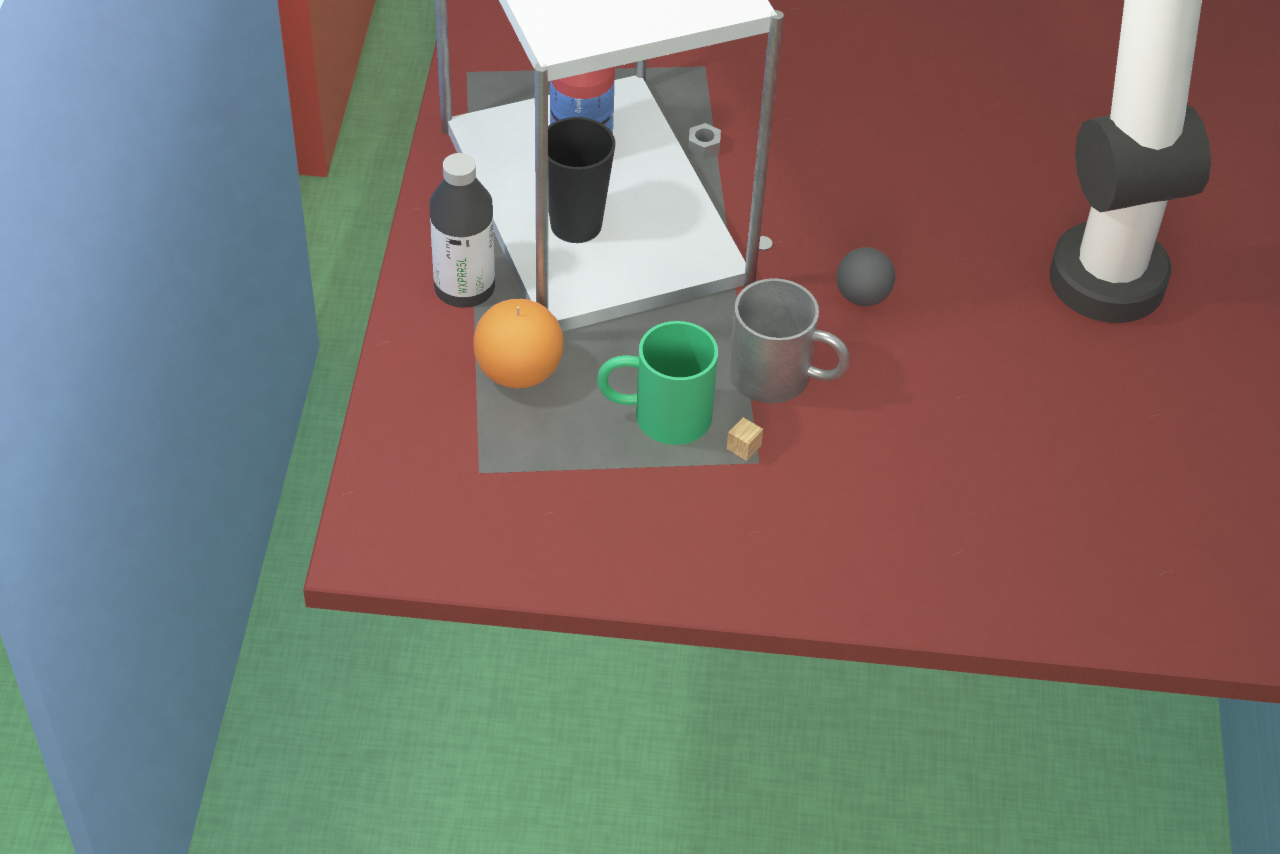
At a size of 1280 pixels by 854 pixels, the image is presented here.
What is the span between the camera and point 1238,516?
1955mm

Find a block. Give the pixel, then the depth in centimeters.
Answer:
(744, 439), 196.0 centimeters

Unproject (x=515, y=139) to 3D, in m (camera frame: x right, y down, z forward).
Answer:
(-0.127, -0.294, 2.217)

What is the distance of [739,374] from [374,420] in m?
0.34

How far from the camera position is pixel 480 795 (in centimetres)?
275.8

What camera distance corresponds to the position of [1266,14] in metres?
2.41

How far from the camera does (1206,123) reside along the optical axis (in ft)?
7.52

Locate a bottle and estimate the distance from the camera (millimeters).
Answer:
(462,235), 2014 millimeters

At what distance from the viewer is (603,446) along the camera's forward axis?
1.98 meters

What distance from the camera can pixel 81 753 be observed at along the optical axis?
218.1cm

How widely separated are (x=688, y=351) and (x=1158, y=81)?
48.2cm

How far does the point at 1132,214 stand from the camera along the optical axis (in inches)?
79.48

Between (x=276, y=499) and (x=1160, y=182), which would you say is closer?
(x=1160, y=182)

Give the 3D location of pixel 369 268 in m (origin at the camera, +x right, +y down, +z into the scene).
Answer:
(-0.417, -0.244, 3.343)

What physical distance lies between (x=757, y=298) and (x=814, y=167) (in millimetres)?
269

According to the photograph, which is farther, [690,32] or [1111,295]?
[1111,295]

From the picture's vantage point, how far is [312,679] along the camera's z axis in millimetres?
2861

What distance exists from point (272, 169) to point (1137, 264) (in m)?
1.21

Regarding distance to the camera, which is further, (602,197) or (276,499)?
(276,499)
